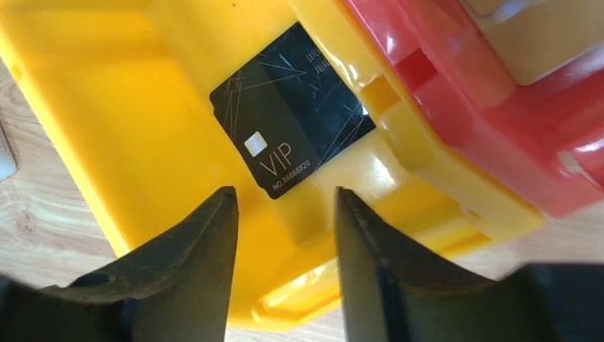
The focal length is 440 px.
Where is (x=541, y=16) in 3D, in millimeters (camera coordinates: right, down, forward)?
(74, -48, 134)

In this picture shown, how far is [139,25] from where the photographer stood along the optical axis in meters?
0.207

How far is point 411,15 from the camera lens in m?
0.092

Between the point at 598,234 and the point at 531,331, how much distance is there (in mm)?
146

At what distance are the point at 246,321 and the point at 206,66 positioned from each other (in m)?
0.117

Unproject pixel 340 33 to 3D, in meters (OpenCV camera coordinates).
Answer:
(0.009, -0.031, 0.097)

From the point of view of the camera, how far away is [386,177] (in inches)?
7.16

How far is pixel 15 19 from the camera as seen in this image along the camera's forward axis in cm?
16.0

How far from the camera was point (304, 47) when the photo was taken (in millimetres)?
179

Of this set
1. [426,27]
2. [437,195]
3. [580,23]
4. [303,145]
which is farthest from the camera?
[303,145]

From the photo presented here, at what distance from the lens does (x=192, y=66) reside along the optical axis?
21.1 centimetres

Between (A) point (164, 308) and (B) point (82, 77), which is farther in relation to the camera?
(B) point (82, 77)

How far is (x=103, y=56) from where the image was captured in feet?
0.598

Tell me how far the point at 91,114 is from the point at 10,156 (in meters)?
0.203

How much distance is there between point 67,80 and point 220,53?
68 mm

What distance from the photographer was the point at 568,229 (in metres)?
0.157

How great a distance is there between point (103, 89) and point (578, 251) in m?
0.191

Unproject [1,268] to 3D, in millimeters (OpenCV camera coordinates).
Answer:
(-267, 86, 380)

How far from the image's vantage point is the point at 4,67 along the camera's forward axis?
298 millimetres

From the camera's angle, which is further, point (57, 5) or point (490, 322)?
point (57, 5)

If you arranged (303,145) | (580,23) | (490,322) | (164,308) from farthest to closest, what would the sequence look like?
(303,145) > (580,23) > (164,308) > (490,322)

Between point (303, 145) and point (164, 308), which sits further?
point (303, 145)
